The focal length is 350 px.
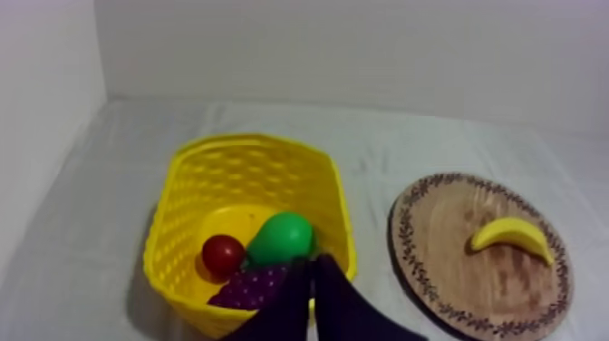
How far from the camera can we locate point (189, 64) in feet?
1.986

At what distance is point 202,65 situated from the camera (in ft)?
2.001

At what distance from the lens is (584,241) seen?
0.436 metres

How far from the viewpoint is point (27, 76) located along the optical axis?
35.8 centimetres

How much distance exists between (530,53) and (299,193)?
0.590 meters

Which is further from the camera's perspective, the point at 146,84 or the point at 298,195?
the point at 146,84

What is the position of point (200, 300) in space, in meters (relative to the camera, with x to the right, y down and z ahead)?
(-0.111, 0.136, 0.347)

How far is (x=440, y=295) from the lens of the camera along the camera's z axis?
1.228ft

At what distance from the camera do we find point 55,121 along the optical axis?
447 millimetres

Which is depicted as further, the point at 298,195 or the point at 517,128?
the point at 517,128

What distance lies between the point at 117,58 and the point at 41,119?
0.733 ft

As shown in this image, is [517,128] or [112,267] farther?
[517,128]

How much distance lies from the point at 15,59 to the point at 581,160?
1.057 m

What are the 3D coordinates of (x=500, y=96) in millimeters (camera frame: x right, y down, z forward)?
(431, -169, 671)

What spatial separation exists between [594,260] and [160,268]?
608mm

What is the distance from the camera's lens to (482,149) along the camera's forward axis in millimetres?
622

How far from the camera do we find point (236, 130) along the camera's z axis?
59.5cm

